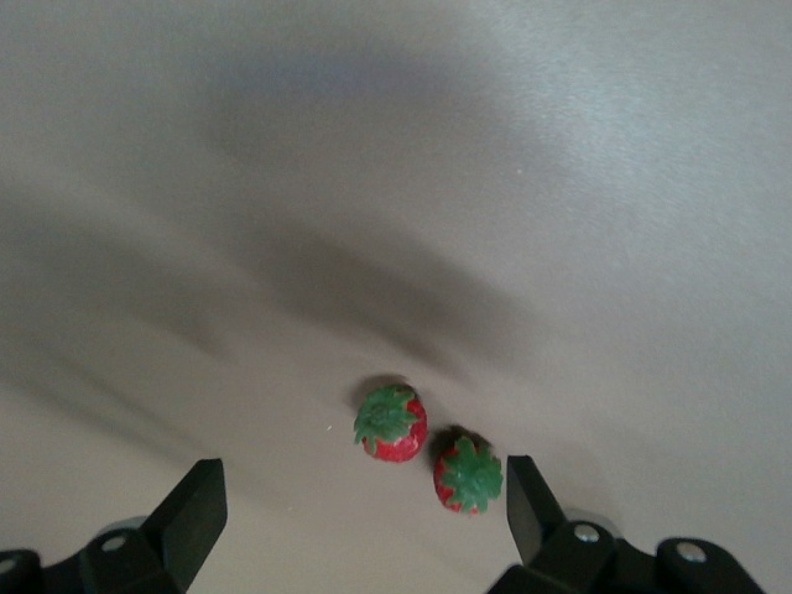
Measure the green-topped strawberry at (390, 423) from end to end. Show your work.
Actual span: about 3.2 cm
Edge pixels: (390, 385), (390, 460)
Span in the image = 460 - 385 = 75 px
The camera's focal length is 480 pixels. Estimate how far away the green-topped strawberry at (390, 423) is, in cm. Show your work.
Distance = focal length * actual span / span in the image = 480 * 3.2 / 75 = 20.5 cm
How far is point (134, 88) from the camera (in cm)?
18.2
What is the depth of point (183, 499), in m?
0.127
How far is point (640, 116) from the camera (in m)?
0.164
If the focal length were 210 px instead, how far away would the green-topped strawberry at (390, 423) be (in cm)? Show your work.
Distance = focal length * actual span / span in the image = 210 * 3.2 / 75 = 9.0 cm
